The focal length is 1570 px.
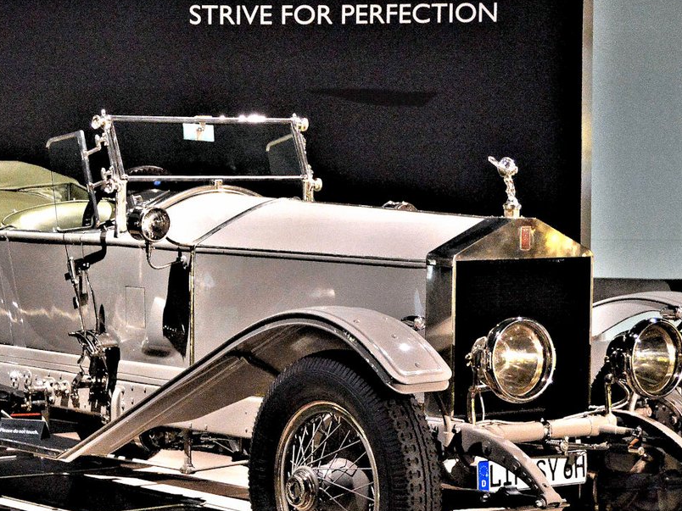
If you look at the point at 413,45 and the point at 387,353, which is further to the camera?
the point at 413,45

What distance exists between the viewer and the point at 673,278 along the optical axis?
319 inches

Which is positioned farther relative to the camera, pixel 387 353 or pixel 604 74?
pixel 604 74

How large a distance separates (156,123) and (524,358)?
1970mm

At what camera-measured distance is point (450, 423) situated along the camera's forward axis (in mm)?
4387

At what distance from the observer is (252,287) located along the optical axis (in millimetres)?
4988

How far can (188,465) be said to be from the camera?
548 cm

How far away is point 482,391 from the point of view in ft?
15.0

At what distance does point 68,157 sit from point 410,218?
1.60m

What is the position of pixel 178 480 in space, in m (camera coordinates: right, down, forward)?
(-0.68, 0.93, 6.48)

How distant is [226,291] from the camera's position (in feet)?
16.6

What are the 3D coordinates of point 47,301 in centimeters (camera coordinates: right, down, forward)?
(-109, 17, 577)

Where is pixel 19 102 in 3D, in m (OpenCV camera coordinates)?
(-1.61, -0.77, 7.83)

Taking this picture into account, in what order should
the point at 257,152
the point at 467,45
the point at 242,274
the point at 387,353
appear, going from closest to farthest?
the point at 387,353, the point at 242,274, the point at 257,152, the point at 467,45

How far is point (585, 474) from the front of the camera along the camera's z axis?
448 centimetres

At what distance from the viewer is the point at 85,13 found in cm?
776

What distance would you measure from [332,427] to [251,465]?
0.91 feet

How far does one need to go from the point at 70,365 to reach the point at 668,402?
216 centimetres

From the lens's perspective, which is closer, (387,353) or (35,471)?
(387,353)

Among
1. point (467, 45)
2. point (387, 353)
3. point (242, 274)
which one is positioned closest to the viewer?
point (387, 353)

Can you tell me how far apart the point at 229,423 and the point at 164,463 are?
201 centimetres

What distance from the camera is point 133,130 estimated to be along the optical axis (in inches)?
228

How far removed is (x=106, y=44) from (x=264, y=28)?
31.4 inches
